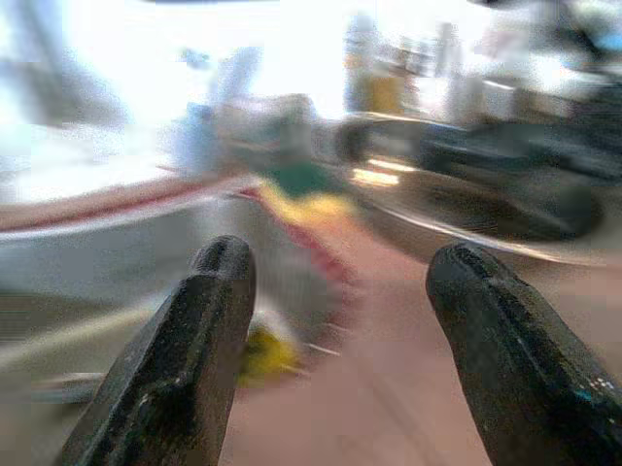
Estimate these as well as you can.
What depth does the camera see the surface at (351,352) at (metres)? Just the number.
0.230
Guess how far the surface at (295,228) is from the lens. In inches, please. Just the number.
14.8
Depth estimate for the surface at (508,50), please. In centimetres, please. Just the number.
64.5
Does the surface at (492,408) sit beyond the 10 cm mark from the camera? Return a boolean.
false
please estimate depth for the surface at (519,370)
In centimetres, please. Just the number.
6.5
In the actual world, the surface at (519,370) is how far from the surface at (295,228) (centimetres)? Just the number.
31.8
